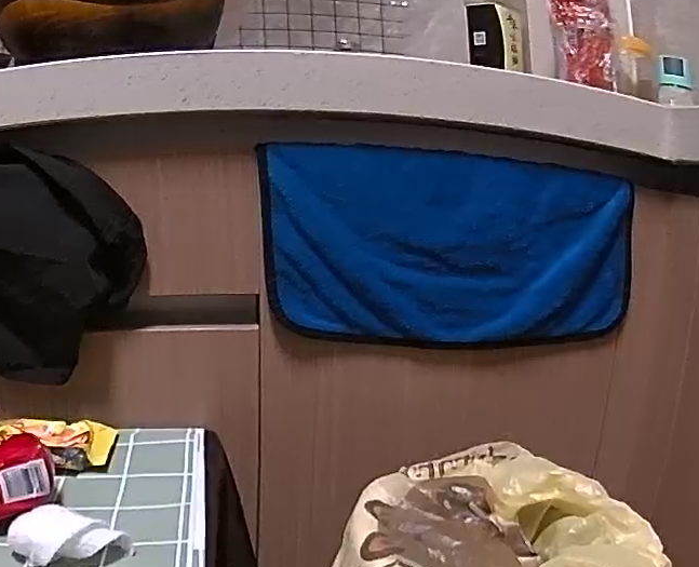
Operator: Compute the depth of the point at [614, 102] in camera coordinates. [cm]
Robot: Approximately 58.5cm
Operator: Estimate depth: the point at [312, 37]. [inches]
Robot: Approximately 43.4in
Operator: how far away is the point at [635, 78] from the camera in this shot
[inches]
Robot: Approximately 33.5in
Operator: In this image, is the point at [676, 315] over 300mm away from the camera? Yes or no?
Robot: Yes
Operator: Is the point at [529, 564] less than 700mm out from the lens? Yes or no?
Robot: Yes
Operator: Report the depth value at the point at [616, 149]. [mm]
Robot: Approximately 599mm
